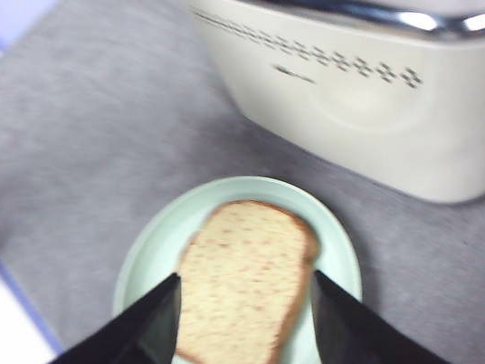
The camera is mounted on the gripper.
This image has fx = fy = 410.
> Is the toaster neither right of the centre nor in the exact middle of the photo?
No
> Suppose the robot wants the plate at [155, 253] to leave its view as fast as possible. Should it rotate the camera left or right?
Right
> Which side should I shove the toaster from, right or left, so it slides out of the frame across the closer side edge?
Left
